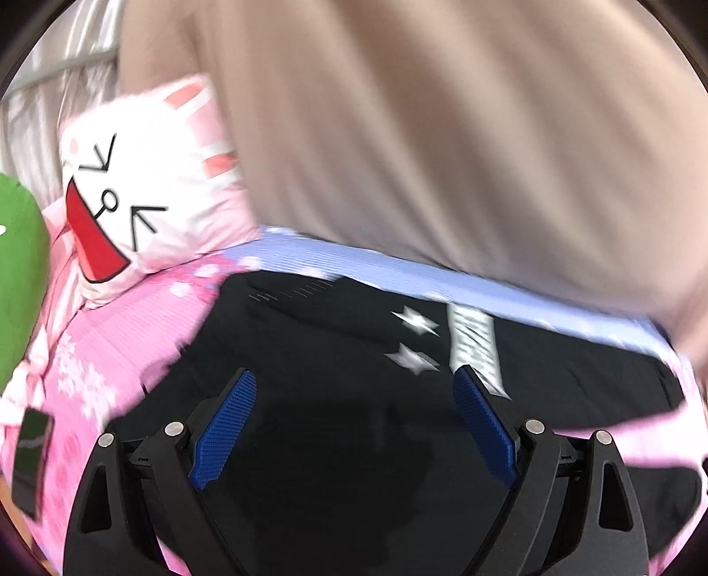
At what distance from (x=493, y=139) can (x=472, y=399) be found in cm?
30.3

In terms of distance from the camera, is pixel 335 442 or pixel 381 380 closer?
pixel 335 442

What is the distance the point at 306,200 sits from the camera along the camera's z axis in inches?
17.75

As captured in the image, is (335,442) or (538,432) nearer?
(538,432)

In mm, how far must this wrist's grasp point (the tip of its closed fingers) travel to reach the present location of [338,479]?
133

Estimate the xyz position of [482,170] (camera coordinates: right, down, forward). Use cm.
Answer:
(16.2, -16.2, 29.3)

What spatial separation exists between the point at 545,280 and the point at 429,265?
0.213 m

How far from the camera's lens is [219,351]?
0.263 meters

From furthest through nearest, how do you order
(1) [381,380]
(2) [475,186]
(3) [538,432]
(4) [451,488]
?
(2) [475,186] → (1) [381,380] → (4) [451,488] → (3) [538,432]

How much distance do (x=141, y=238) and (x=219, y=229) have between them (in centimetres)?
14.6

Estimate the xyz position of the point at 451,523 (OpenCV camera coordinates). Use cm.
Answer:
(8.2, 19.1, 16.3)

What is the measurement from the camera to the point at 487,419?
0.258ft

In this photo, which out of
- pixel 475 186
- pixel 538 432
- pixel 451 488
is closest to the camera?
pixel 538 432

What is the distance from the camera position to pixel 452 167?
31.0cm

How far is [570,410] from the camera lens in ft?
0.794

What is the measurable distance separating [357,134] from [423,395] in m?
0.331

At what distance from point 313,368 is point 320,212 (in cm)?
29.8

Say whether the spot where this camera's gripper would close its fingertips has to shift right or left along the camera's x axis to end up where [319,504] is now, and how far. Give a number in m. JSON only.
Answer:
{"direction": "left", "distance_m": 0.028}

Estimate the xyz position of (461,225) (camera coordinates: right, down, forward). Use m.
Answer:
(0.162, -0.109, 0.379)

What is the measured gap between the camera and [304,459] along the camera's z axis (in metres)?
0.205

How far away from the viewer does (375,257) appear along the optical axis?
0.471 metres

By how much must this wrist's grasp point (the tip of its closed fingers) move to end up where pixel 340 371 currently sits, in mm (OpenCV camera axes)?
(-13, 36, 131)

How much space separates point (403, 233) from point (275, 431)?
0.345 m

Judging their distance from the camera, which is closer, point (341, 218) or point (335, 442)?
point (335, 442)

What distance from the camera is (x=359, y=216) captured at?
43.5 cm

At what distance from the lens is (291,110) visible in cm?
32.2

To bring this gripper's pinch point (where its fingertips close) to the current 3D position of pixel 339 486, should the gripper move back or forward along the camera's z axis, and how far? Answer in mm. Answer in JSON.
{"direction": "forward", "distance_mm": 58}
